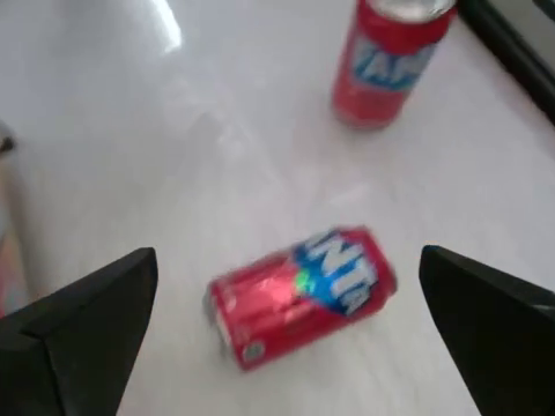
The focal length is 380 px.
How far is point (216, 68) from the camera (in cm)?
37.7
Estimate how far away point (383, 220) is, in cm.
31.8
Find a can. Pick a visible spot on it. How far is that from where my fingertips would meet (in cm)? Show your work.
Where the fingertips would meet: pixel (289, 272), depth ~ 10.9 cm
Can: pixel (399, 28), depth ~ 24.2 cm
Ahead = object depth - fingertip depth = 24.2 - 10.9 = 13.3 cm
Right of the fingertips ~ 8.4 cm
Down from the fingertips ~ -13.5 cm
Distance = sqrt(ahead**2 + right**2 + down**2) = sqrt(13.3**2 + 8.4**2 + (-13.5)**2) = 20.7 cm
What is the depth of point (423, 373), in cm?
27.5
